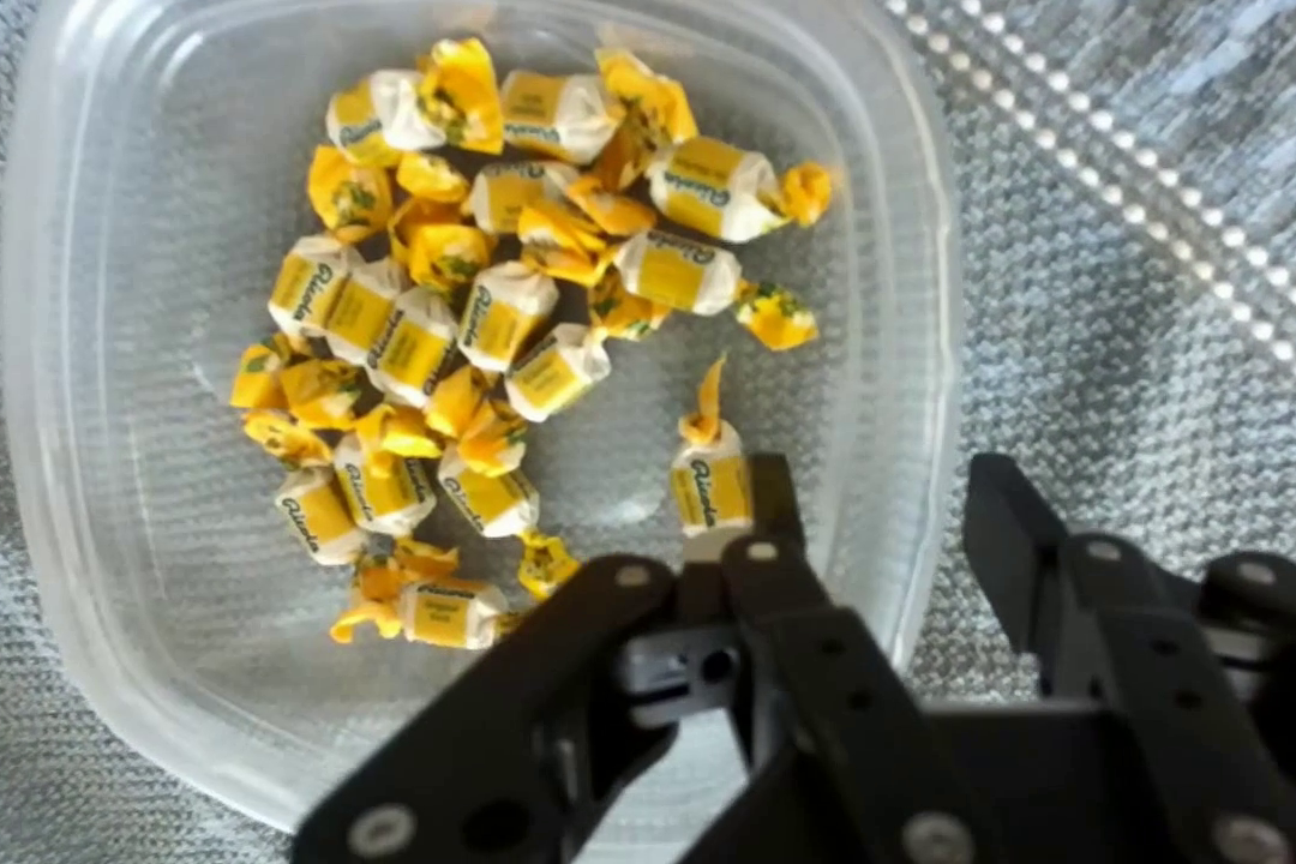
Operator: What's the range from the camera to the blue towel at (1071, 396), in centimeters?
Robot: 18.0 centimeters
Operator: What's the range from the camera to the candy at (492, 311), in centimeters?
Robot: 18.4 centimeters
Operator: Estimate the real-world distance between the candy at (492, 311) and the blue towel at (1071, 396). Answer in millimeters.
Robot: 121 millimeters
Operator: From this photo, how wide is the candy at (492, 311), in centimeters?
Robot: 1.5 centimeters
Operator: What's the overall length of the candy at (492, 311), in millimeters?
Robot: 23 millimeters
